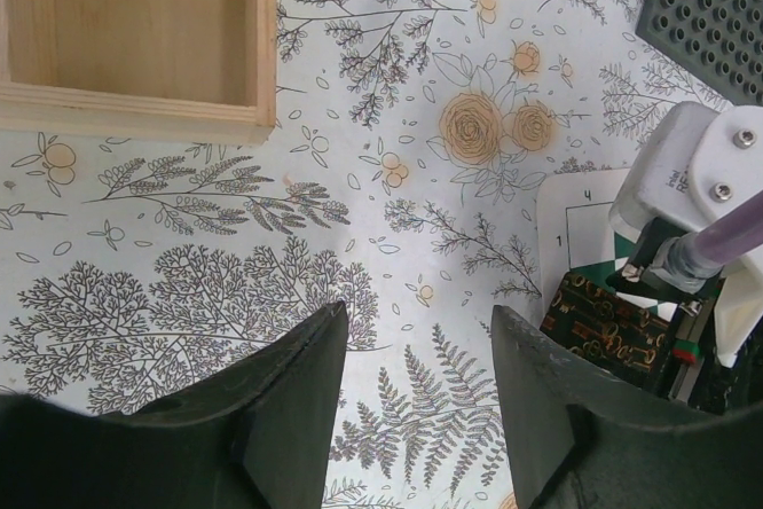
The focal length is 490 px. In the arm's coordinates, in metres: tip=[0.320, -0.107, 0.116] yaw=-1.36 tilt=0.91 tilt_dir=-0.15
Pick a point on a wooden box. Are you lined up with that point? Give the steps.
Wooden box: at (101, 54)
Spot straight below the gripper: (329, 283)
Gap right in the picture ≈ -0.095 m
Gap up in the picture ≈ 0.097 m
Picture right, in the arm's axes = (cos(yaw), sin(yaw)) = (cos(-1.36), sin(-1.36)) = (0.209, -0.978)
Picture up, in the arm's axes = (-sin(yaw), cos(yaw)) = (0.978, 0.209)
Move = gap right × picture right + gap up × picture up = -0.095 × (0.209, -0.978) + 0.097 × (0.978, 0.209) = (0.075, 0.113) m
Target = tip + move = (0.320, -0.107) + (0.075, 0.113) = (0.395, 0.006) m
Length of the move = √(0.075² + 0.113²) = 0.136 m
Lined up (within 0.02 m)? 0.136 ≥ 0.02, so no
